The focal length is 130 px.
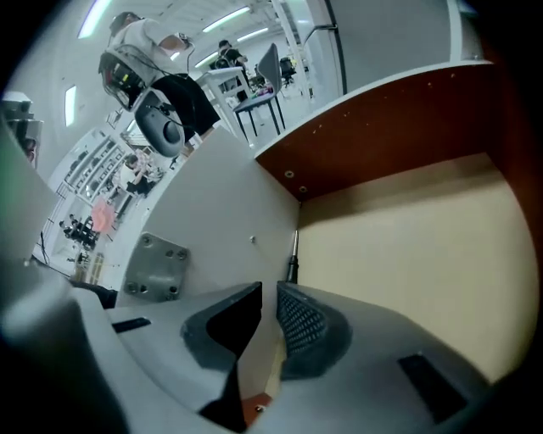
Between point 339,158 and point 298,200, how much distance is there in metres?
0.086

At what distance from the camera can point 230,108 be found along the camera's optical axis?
2.782ft

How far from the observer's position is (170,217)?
82 mm

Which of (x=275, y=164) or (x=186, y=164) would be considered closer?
(x=186, y=164)

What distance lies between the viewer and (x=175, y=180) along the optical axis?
89 millimetres

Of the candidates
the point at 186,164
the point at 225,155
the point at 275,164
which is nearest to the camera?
the point at 186,164

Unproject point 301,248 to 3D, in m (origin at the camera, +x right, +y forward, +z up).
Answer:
(0.038, 0.153, -0.037)

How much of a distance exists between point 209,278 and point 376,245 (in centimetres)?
14.7

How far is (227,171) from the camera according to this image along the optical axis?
4.83 inches

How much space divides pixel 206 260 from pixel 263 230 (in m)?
0.065

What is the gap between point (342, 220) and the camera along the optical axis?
13.2 centimetres

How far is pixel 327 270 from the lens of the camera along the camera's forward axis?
118 mm

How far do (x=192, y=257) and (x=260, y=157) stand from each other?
0.126m

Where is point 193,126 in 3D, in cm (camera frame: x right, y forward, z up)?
(-51.7, 67.0, 61.5)

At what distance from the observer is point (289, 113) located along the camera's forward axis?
4.766 ft

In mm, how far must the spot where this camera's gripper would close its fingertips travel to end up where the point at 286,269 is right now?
50

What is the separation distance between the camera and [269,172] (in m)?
0.160

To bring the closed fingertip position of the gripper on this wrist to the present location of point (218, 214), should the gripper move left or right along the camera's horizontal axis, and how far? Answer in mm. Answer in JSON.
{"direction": "left", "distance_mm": 39}

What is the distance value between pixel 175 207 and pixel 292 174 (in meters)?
0.130

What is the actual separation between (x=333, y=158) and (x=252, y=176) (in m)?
0.091

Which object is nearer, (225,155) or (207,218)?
(207,218)

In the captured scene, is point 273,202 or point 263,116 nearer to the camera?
point 273,202

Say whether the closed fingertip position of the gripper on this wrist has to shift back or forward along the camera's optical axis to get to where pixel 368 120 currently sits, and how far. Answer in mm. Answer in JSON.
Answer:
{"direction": "back", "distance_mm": 30}

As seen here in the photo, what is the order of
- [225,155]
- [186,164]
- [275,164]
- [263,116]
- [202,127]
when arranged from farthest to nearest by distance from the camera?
1. [263,116]
2. [202,127]
3. [275,164]
4. [225,155]
5. [186,164]

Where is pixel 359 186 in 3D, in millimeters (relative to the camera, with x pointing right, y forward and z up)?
(105, 133, 39)

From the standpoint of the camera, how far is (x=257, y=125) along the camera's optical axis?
155.6 centimetres

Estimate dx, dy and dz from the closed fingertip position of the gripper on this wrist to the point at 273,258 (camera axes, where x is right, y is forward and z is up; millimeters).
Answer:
(10, 33, 9)
